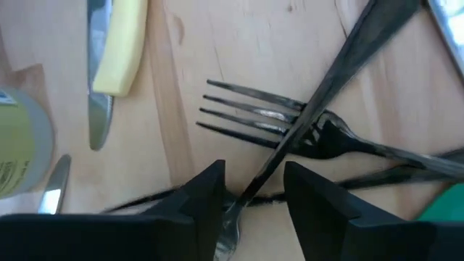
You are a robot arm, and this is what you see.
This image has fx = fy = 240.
> Q: fingertip offset to the black fork at (328, 140) in gripper frame in cm? Positive means right and down and forward.
3.4, -1.4, 0.6
> I need to line up with the slim black handle at (319, 98). How far sideways in cm? Positive means right.
3.0
> How far forward, along the gripper's axis, is the slim black handle at (319, 98) from the tips of the jaws in cm?
1.3
